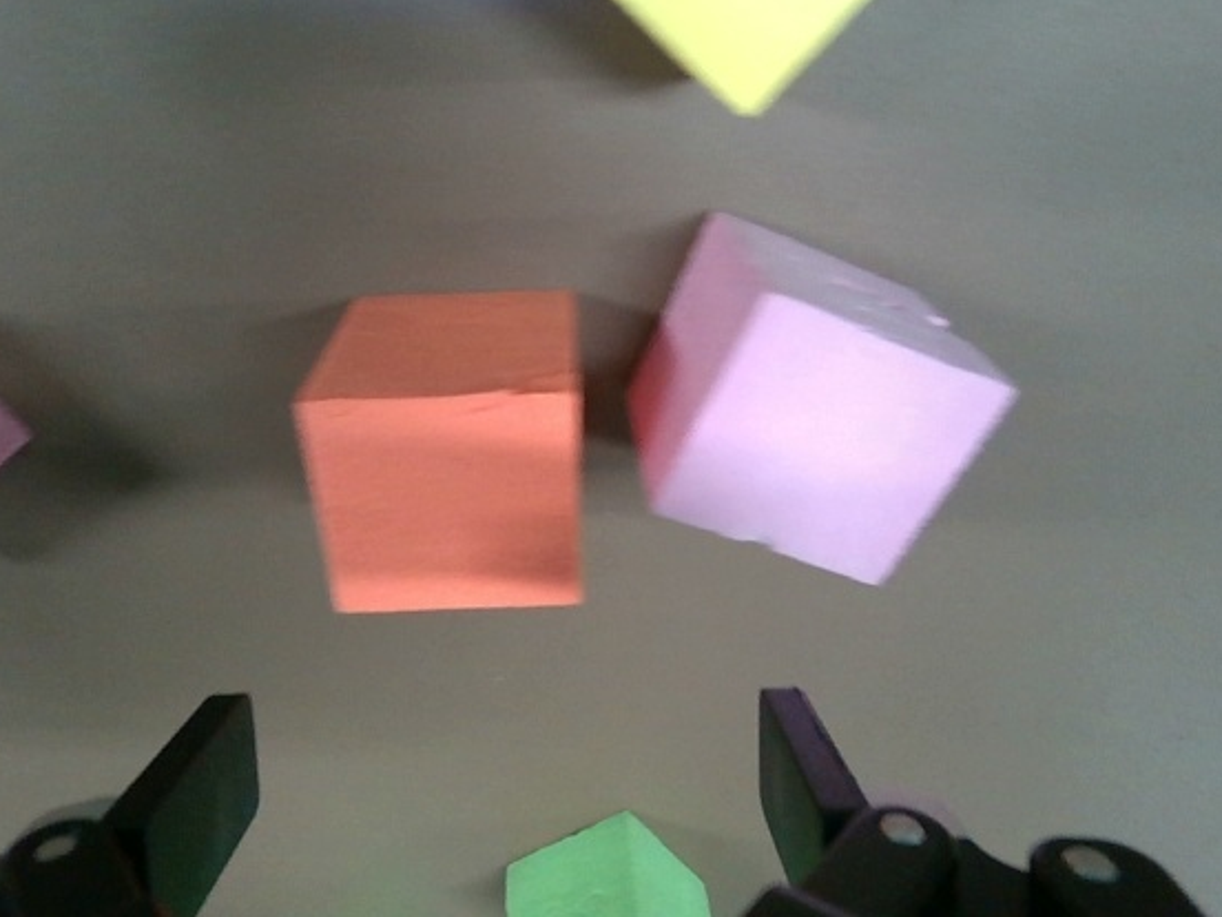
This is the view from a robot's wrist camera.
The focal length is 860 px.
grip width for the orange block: 2.4 inches
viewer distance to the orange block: 7.2 inches
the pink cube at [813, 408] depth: 7.2 inches
